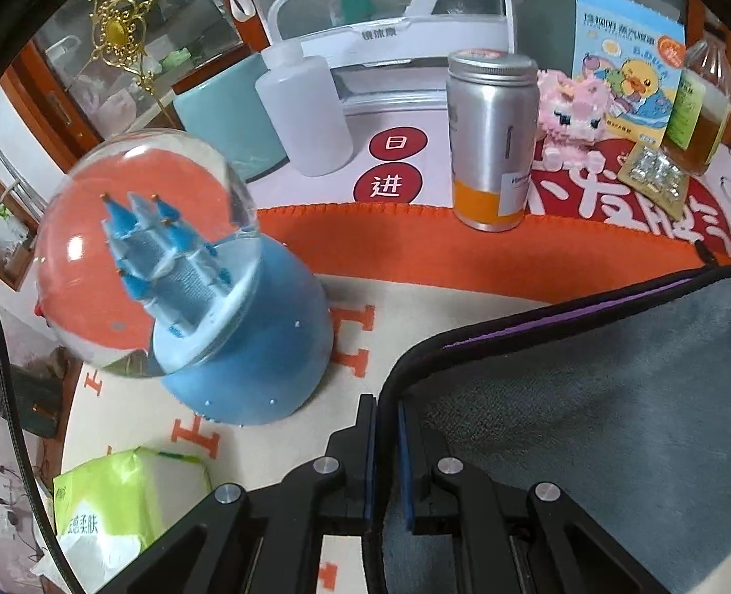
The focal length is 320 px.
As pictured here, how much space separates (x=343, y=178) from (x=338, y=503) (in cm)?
25.2

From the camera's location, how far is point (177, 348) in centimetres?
11.2

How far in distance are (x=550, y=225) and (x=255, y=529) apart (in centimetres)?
23.1

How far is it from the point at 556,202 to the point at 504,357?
142 mm

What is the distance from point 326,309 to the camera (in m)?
0.164

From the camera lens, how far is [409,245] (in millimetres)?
204

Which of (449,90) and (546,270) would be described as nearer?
(449,90)

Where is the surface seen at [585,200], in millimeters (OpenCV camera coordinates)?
(171, -80, 196)

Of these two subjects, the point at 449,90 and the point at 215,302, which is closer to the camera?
the point at 215,302

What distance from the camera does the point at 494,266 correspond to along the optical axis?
7.18 inches

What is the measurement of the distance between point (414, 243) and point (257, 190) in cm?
17.8

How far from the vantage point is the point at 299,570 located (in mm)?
41

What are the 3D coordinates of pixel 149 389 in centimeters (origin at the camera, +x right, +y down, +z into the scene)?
(-17.2, 6.8, 19.9)

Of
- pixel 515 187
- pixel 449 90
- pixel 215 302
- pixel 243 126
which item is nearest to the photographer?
pixel 215 302

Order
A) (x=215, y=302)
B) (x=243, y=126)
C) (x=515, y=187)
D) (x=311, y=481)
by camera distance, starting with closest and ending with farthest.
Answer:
(x=311, y=481) → (x=215, y=302) → (x=515, y=187) → (x=243, y=126)

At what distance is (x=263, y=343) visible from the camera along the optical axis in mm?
124

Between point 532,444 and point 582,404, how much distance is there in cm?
3.3

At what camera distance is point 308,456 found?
15.1 centimetres

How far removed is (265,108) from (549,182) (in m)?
0.238

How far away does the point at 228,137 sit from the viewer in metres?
0.251

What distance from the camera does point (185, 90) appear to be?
0.690ft

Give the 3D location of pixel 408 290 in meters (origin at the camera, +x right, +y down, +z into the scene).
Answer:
(0.025, -0.004, 0.185)

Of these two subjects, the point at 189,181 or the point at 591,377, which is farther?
the point at 591,377
